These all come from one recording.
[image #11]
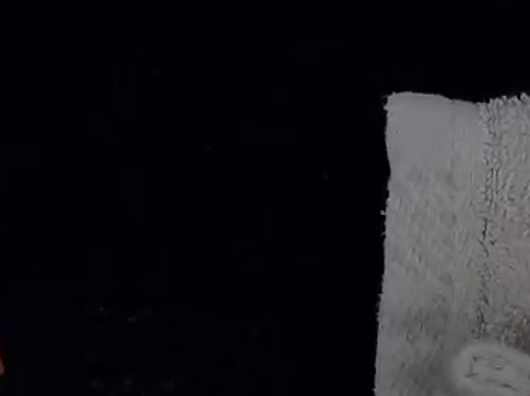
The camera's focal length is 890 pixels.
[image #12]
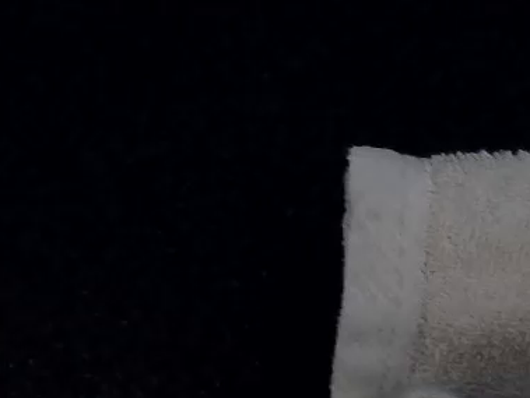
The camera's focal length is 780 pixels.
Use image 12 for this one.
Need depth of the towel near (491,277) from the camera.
The camera is 17.0 centimetres from the towel near (491,277).
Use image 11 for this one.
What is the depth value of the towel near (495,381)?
Somewhere near 15.2 centimetres.
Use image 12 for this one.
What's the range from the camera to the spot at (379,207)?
It's roughly 17.1 centimetres from the lens.
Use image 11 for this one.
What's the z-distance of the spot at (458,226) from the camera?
Roughly 15.8 centimetres.
